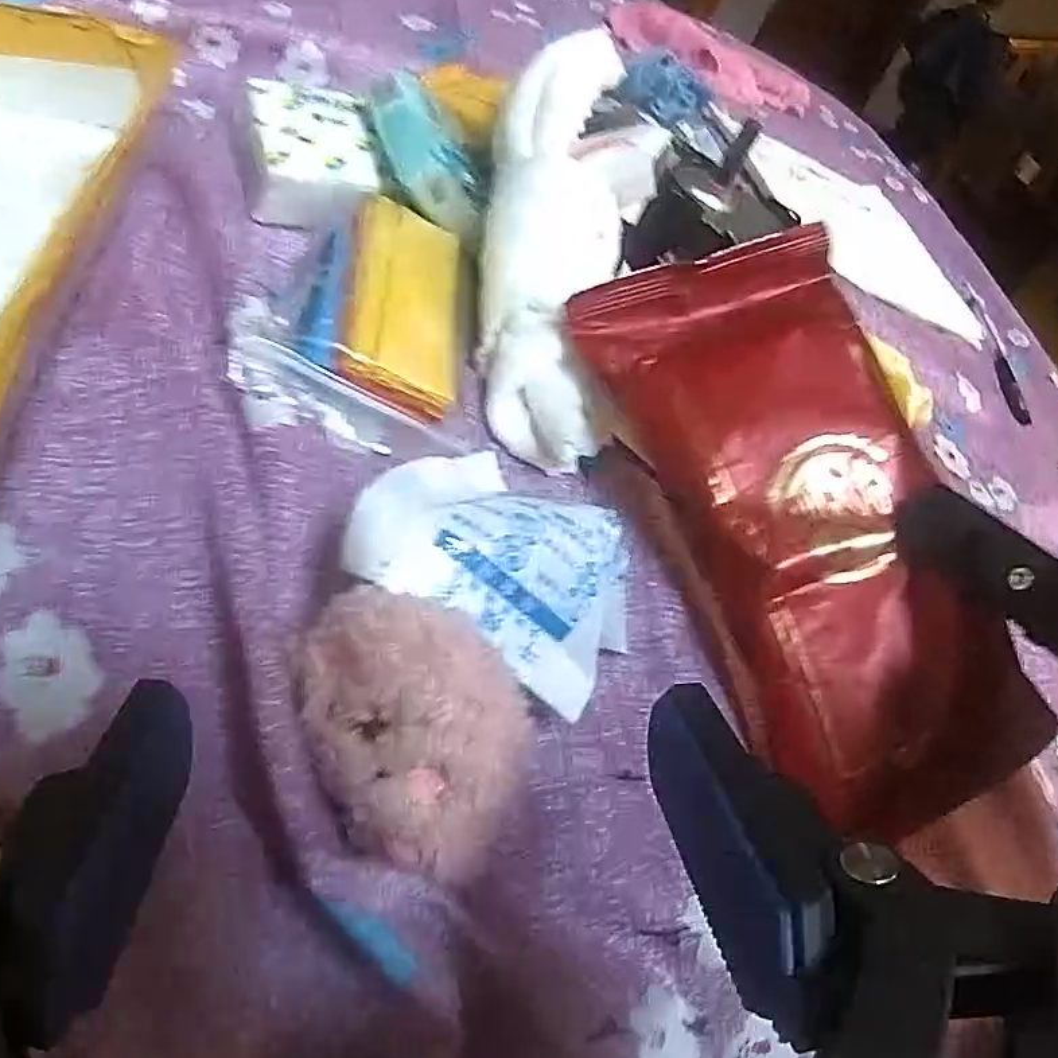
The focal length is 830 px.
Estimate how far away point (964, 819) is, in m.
0.186
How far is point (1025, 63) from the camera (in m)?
2.032
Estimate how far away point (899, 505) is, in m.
0.183
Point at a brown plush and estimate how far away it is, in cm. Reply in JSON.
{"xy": [413, 708], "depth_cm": 14.7}
